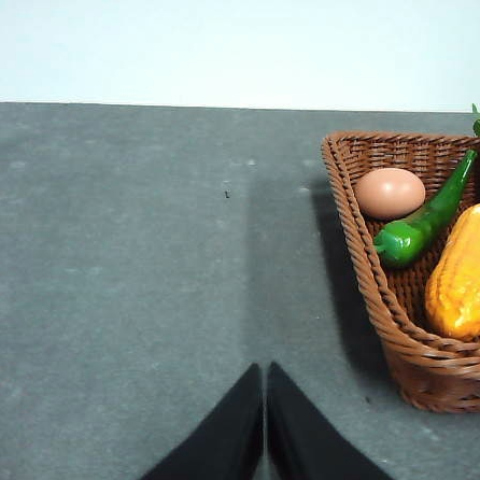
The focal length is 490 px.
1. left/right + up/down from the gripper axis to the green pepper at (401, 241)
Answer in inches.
right by 3.6 in; down by 1.4 in
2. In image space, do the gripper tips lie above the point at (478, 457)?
yes
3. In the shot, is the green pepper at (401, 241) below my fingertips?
no
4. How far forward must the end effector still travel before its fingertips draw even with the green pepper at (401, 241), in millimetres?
211 mm
